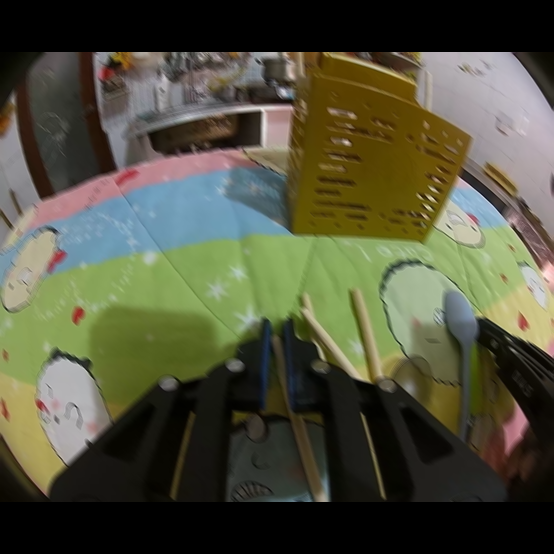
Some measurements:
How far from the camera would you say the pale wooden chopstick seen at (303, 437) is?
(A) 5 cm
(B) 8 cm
B
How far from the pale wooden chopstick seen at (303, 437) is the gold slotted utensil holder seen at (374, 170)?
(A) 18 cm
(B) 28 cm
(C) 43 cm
A
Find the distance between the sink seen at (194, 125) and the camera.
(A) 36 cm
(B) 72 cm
B
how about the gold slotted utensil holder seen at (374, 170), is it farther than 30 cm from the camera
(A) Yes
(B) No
B
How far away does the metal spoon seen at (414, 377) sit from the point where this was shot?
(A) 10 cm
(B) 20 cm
A
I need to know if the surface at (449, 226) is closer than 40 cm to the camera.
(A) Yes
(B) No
A
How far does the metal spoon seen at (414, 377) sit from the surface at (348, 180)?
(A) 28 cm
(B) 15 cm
B
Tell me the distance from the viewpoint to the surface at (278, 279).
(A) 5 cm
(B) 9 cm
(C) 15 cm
C
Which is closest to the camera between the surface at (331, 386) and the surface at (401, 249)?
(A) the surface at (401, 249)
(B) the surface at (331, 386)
B
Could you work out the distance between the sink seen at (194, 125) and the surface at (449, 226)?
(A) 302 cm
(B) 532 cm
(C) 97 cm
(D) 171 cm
C
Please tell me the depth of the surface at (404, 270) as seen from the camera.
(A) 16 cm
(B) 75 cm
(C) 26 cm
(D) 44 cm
A
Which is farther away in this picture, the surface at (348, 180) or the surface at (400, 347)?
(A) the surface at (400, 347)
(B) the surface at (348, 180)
B
